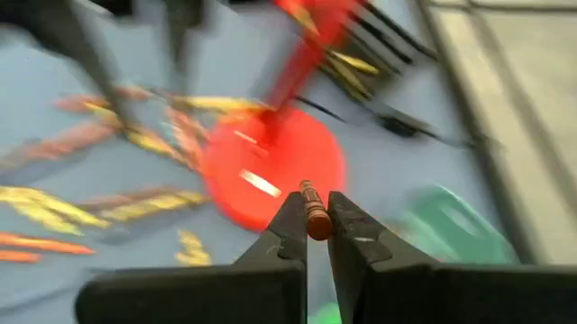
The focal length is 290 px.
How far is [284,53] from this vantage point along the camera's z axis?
41.0cm

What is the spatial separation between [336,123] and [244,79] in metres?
0.132

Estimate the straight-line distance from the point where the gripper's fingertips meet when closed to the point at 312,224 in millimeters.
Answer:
24

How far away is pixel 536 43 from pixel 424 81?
194.1 cm

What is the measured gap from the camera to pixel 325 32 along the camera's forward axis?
0.651ft

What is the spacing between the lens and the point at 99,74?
0.137 m

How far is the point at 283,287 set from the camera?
0.114ft

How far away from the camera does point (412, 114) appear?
39.5 centimetres

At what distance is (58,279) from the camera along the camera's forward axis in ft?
0.866

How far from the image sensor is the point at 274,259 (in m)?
0.062

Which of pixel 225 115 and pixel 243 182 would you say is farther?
pixel 225 115

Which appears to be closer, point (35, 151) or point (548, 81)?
point (35, 151)

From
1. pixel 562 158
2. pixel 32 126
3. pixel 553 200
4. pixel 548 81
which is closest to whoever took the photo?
pixel 32 126

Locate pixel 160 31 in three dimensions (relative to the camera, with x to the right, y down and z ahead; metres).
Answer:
(-0.175, -0.176, 0.398)

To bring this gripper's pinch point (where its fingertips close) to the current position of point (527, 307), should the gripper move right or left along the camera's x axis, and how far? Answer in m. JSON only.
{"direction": "right", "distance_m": 0.019}

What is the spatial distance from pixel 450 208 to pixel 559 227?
1438 millimetres

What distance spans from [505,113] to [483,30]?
607 millimetres

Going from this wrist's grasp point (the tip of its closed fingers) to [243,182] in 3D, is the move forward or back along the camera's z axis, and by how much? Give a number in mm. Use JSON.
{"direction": "forward", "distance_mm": 189}

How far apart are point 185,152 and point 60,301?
0.568 ft

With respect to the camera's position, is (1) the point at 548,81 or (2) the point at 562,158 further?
(1) the point at 548,81

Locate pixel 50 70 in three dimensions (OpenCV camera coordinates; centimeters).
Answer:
(-28.8, -10.9, 35.2)

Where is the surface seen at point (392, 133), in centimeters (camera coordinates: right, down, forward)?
(13.3, -3.5, 37.8)

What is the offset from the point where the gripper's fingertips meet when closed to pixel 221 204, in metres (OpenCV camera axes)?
(-0.079, 0.026, 0.189)

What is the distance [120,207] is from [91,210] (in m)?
0.027

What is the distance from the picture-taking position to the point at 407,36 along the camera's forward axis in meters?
0.384

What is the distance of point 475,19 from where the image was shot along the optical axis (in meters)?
1.772

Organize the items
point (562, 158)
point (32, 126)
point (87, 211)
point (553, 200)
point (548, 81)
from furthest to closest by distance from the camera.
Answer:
point (548, 81)
point (562, 158)
point (553, 200)
point (32, 126)
point (87, 211)
